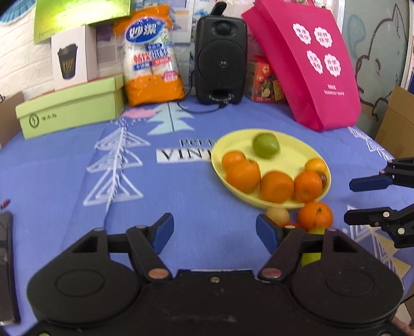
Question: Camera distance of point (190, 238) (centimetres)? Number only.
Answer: 18.2

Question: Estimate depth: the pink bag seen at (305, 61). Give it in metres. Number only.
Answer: 0.388

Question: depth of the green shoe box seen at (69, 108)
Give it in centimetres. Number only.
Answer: 32.0

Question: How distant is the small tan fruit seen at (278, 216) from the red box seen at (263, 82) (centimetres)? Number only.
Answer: 40.4

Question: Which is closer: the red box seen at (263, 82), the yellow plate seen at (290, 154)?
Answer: yellow plate

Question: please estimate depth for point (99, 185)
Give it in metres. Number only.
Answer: 0.223

